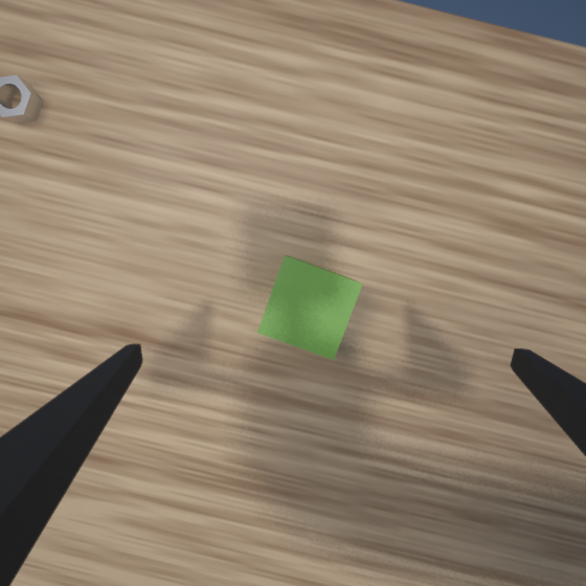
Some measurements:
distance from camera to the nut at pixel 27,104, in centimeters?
Around 20.5cm
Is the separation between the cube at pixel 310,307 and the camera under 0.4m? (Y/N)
Y
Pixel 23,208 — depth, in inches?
Around 8.6in
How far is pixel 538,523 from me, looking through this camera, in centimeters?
Around 23.2cm
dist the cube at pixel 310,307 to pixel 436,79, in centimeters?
Around 13.8cm
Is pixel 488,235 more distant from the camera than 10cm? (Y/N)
Y
